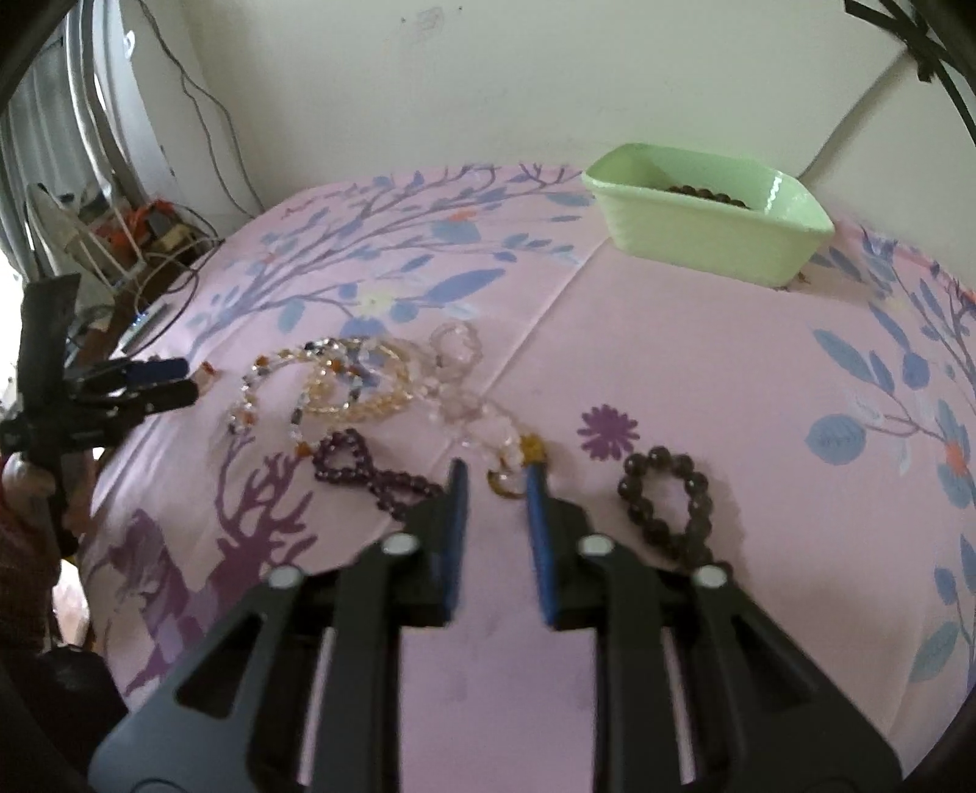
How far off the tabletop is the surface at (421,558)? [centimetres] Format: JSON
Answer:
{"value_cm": 5.4}
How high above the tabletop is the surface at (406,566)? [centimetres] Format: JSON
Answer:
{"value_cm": 5.6}
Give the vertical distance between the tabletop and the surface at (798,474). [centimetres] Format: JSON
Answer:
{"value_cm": 0.0}
